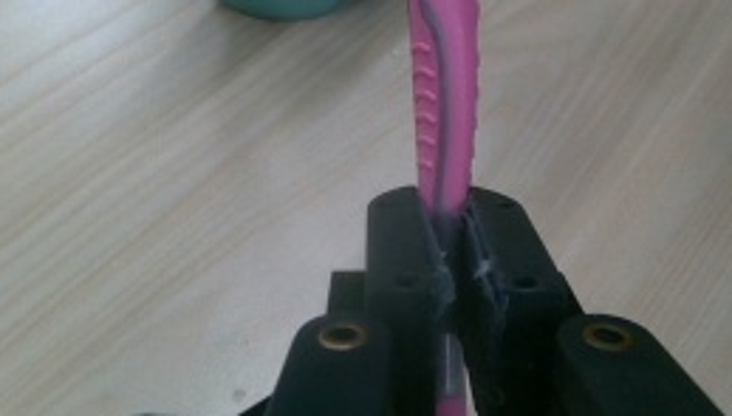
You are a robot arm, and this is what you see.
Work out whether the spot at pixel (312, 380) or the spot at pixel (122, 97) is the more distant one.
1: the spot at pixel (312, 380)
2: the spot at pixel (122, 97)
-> 2
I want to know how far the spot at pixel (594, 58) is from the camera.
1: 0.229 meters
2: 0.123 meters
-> 1
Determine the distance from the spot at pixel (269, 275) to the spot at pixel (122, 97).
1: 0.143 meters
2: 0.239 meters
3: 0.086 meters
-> 3
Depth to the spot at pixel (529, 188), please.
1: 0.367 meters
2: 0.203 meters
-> 2
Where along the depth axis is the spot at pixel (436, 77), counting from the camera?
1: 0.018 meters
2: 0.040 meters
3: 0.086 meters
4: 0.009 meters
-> 3
